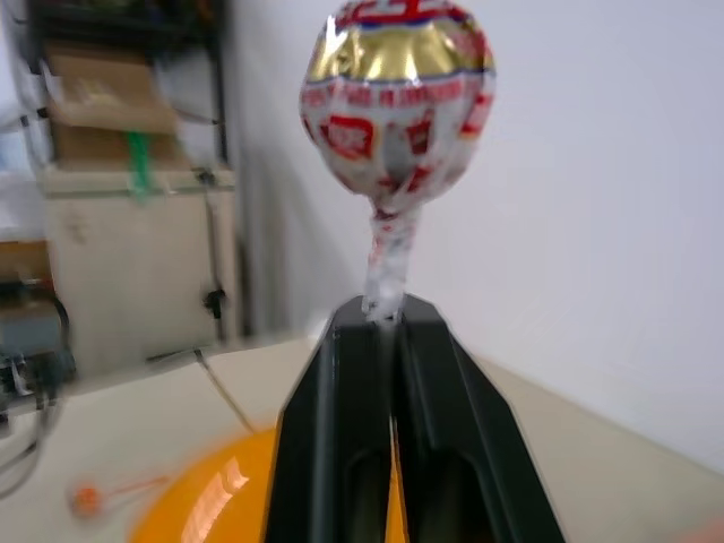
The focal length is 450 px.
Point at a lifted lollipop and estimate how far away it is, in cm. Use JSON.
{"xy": [396, 102], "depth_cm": 7.0}
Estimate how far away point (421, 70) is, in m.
0.070
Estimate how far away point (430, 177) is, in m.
0.076
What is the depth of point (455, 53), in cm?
7.2
